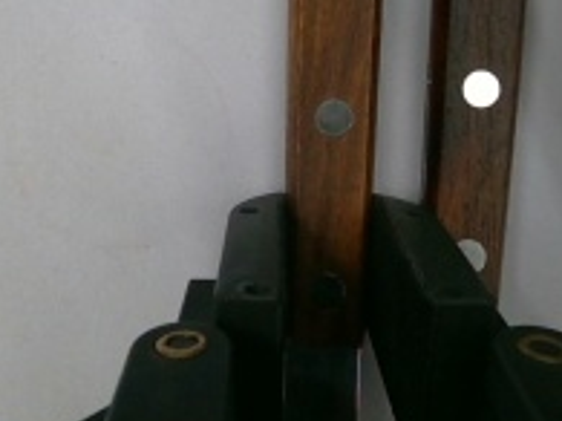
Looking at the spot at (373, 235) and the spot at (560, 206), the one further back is the spot at (560, 206).
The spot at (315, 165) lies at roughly 8 cm from the camera.
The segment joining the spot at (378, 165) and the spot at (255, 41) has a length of 3 cm.
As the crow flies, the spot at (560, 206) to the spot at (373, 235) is 4 cm.
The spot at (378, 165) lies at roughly 10 cm from the camera.
